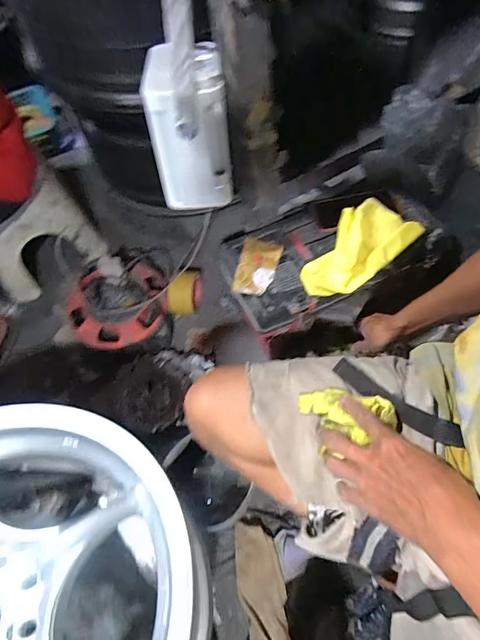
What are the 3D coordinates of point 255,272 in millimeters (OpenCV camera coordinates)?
(32, -82, 668)

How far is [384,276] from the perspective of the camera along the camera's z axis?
0.677m

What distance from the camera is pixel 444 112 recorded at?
0.702m

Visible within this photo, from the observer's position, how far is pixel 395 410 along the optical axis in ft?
1.367

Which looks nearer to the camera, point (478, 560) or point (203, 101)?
point (478, 560)

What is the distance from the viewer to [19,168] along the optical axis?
2.204ft

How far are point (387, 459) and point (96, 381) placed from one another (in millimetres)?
612

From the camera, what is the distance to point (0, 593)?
38.4 centimetres

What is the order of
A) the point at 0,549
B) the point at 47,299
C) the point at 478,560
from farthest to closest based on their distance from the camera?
the point at 47,299, the point at 0,549, the point at 478,560

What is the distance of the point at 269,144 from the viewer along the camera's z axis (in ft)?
2.068

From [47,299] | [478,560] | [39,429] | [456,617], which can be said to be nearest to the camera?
[478,560]

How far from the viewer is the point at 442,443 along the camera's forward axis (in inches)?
14.80

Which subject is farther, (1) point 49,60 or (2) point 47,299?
(2) point 47,299

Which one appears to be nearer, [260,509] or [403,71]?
[260,509]

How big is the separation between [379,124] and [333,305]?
0.410m

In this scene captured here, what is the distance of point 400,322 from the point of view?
566 millimetres

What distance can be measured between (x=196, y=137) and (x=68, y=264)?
53.3 cm

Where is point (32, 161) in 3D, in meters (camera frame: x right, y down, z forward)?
(-0.350, -0.269, 0.705)

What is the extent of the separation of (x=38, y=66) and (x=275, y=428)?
801 mm

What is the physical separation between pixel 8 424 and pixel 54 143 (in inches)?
33.12

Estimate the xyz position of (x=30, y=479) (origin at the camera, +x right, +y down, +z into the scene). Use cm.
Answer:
(-27.8, 21.6, 53.5)

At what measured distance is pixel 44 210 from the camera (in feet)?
2.582

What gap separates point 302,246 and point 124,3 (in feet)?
1.565
